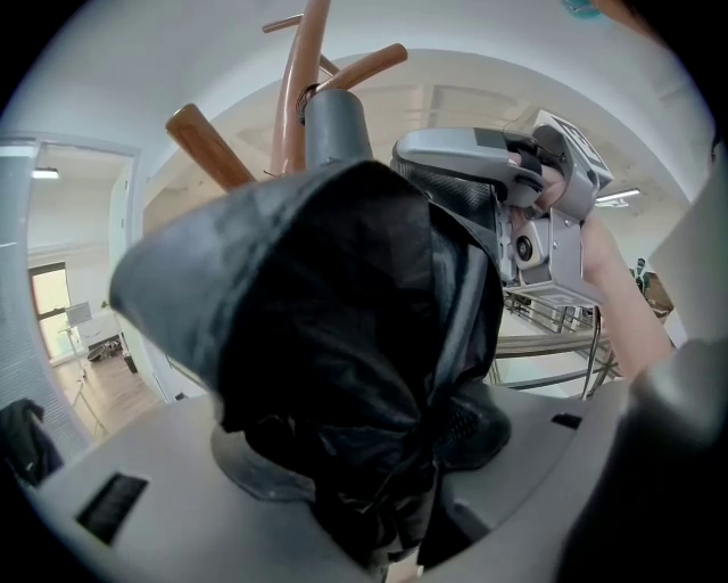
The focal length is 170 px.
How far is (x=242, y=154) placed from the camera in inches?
89.43

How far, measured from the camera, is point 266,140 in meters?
2.157
